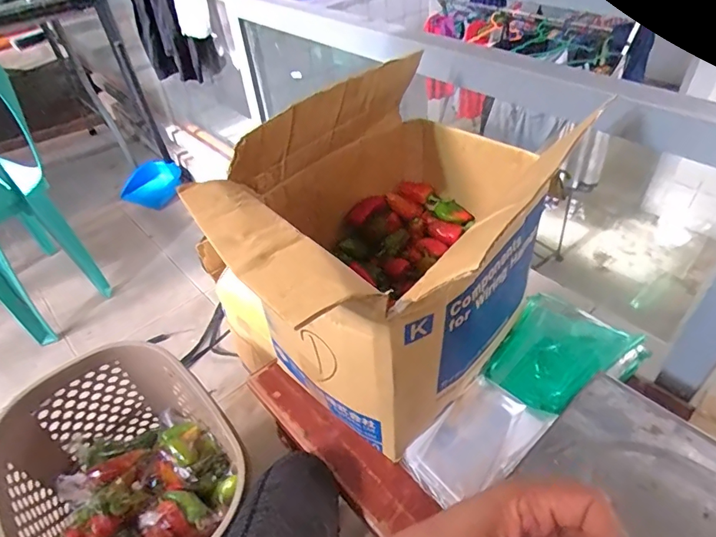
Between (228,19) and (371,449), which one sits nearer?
(371,449)

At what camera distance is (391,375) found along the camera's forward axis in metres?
0.518

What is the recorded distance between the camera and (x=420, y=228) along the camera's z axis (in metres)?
0.822

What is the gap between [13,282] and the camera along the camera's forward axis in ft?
4.886

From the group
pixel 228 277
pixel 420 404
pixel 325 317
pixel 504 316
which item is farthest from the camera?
pixel 228 277

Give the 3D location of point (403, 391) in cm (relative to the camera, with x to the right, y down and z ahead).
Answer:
(5.3, 14.4, 55.0)

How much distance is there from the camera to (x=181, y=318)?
151.5 centimetres

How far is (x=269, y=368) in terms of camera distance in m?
0.794

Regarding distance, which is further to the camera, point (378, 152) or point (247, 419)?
point (247, 419)

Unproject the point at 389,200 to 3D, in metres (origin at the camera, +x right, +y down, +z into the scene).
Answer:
(0.055, -0.120, 0.824)

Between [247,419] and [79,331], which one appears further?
[79,331]

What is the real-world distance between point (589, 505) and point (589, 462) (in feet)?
1.076

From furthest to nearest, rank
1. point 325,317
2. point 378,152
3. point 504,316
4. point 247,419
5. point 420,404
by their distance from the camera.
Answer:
point 247,419 → point 378,152 → point 504,316 → point 420,404 → point 325,317

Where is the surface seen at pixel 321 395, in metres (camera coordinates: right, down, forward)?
(-0.051, 0.177, 0.654)

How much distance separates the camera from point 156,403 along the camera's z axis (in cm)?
99.9

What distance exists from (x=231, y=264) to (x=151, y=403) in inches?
27.10

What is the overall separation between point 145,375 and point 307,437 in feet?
1.447

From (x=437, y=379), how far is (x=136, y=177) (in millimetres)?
2084

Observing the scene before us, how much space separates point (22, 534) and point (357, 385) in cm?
59.3

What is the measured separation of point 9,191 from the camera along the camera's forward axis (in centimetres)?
137.8

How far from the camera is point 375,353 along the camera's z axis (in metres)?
0.498

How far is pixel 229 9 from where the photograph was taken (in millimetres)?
1244

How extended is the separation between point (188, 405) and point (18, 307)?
985mm
